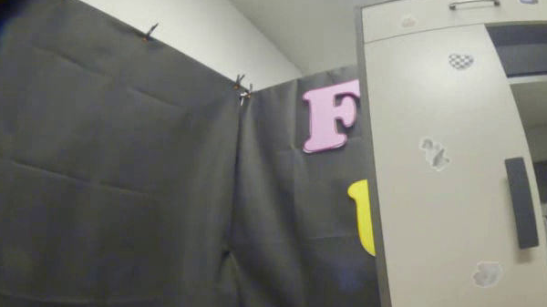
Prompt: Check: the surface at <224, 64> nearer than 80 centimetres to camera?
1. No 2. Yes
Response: 1. No

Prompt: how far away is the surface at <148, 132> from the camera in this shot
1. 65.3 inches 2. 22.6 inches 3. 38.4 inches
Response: 3. 38.4 inches

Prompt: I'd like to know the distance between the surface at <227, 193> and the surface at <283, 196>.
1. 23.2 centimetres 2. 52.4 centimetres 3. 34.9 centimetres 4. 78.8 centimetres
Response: 1. 23.2 centimetres

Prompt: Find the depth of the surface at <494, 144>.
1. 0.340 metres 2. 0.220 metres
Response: 1. 0.340 metres

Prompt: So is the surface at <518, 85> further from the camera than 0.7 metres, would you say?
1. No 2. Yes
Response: 1. No

